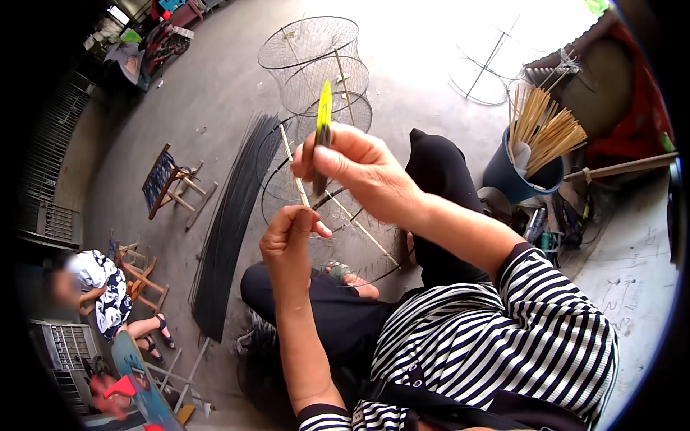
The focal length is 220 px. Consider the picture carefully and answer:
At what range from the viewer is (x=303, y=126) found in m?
0.911

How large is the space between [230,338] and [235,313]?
133 mm

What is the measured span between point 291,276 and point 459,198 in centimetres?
30.0

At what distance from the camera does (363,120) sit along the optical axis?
2.898ft

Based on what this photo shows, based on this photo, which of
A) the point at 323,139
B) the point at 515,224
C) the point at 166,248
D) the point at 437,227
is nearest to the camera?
the point at 323,139

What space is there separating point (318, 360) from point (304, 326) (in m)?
0.074

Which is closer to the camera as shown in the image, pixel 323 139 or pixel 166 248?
pixel 323 139

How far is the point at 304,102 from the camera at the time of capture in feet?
3.032

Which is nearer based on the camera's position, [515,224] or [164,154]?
[515,224]

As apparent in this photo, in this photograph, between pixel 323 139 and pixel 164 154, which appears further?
pixel 164 154

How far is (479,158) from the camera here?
29.60 inches

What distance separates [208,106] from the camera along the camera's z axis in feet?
3.914

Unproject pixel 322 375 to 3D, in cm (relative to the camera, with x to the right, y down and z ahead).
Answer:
(-3.9, 25.6, 28.3)

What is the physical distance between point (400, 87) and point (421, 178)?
743mm

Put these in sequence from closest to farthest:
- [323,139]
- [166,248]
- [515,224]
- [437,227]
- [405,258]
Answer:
1. [323,139]
2. [437,227]
3. [515,224]
4. [405,258]
5. [166,248]

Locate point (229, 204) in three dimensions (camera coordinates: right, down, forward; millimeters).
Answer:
(-545, -47, 924)

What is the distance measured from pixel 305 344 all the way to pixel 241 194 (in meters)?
0.815

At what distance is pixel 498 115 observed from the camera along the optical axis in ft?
2.566

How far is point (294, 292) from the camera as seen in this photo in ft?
0.802

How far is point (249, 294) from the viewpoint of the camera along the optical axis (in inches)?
15.71

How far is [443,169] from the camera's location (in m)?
0.365

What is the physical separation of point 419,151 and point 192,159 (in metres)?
1.321

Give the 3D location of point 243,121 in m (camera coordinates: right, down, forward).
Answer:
(-0.575, -0.522, 1.056)
